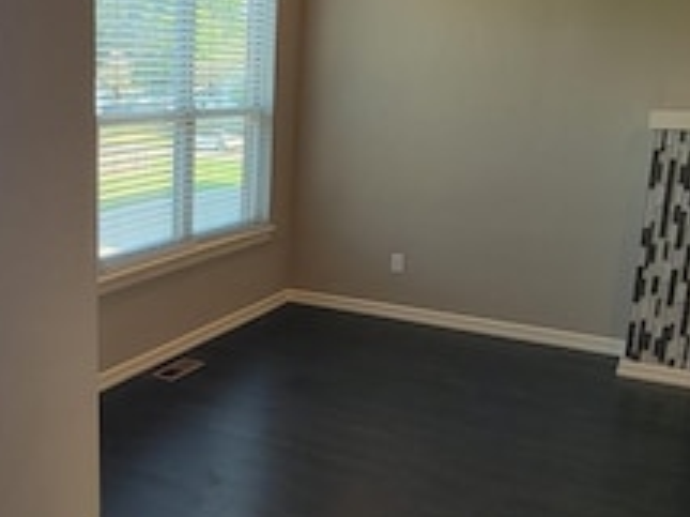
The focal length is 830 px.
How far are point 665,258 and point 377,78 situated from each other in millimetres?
1847

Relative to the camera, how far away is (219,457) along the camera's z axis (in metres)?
3.35

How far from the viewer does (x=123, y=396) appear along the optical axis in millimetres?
3881

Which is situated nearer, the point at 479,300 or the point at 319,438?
the point at 319,438

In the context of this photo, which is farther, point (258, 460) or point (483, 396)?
point (483, 396)

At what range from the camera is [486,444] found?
377 centimetres

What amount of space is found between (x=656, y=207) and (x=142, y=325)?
8.48 ft

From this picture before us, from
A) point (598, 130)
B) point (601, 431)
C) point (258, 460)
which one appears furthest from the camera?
point (598, 130)

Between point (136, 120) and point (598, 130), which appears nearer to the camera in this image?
point (136, 120)

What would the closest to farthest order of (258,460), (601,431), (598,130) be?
(258,460) < (601,431) < (598,130)

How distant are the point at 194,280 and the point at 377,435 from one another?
145 centimetres

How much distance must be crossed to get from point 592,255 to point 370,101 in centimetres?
152

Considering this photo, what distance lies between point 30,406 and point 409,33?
369 centimetres

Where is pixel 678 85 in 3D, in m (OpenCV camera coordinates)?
(1.56, -0.87, 4.84)

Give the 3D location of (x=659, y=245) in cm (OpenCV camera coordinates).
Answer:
(143, -6, 467)

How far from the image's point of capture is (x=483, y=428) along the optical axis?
3943mm

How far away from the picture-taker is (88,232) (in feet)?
7.74

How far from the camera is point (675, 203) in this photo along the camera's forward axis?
4.63 meters

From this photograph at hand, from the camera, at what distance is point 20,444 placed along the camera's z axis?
85.6 inches

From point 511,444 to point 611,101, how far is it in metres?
2.07

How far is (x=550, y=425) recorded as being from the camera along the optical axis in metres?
4.05

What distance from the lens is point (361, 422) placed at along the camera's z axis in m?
3.86

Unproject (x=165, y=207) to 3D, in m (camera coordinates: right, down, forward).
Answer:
(-0.96, -0.27, 4.32)
